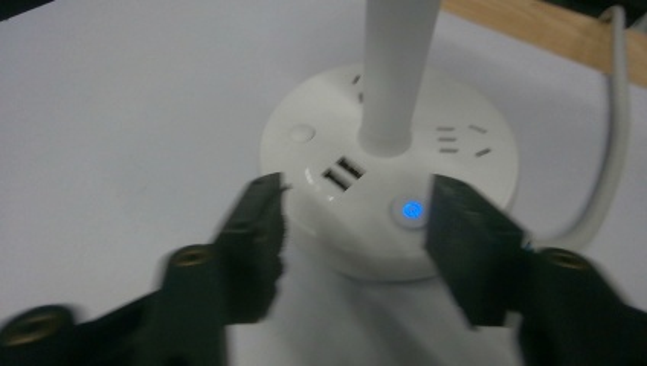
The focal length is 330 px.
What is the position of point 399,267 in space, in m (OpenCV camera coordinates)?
(0.029, 0.032, 0.125)

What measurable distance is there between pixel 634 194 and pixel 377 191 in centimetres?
13.3

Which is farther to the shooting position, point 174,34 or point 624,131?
point 174,34

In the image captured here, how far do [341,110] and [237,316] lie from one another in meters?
0.113

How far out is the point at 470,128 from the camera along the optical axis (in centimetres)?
15.1

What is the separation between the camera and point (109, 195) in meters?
0.180

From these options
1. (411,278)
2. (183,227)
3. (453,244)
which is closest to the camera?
(453,244)

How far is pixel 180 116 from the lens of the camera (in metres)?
0.211

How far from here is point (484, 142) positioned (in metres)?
0.146

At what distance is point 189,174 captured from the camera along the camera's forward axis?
0.605 feet

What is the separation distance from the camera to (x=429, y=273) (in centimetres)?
12.9

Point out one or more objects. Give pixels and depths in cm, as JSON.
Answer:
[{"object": "blue-lit button", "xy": [412, 209], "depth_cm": 13.0}]

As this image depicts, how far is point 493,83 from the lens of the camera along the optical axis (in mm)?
212

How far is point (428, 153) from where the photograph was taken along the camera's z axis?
5.69 inches

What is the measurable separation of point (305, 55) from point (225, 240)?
19.8cm

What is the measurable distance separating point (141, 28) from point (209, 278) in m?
0.289

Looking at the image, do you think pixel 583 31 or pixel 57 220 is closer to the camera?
pixel 57 220

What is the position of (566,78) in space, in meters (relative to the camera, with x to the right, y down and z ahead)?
(0.155, -0.066, 0.210)
